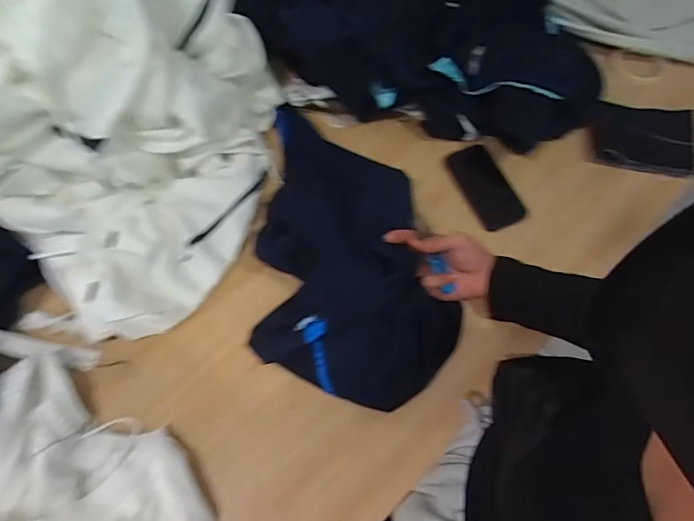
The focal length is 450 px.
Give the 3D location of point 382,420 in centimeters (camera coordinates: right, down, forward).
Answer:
(4.6, 20.6, 57.5)

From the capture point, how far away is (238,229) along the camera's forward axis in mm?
681

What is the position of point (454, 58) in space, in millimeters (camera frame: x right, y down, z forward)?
(164, -305, 677)

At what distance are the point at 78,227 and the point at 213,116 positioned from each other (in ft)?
0.805

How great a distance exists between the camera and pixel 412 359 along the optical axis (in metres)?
0.584

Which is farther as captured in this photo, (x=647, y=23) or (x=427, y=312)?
(x=647, y=23)

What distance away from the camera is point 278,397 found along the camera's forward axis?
1.934 feet

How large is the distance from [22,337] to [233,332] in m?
0.280

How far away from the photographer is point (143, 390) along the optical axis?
58.5cm

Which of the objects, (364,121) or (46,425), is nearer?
(46,425)

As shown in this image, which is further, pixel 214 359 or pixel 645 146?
pixel 645 146

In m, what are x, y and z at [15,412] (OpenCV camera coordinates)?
(-0.405, 0.185, 0.545)

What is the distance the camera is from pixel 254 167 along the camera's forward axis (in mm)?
722

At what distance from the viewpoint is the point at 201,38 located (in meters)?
0.680

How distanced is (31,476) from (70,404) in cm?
8.5

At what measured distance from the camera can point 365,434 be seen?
57.1 centimetres

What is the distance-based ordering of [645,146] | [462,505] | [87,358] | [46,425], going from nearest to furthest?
[462,505] < [46,425] < [87,358] < [645,146]

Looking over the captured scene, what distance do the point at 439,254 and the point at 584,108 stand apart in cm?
38.3

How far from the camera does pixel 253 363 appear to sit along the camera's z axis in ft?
1.973

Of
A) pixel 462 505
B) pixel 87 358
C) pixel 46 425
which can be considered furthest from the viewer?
pixel 87 358

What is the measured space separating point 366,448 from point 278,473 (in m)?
0.115

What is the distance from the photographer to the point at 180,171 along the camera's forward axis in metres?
0.698

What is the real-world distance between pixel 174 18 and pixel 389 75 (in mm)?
327
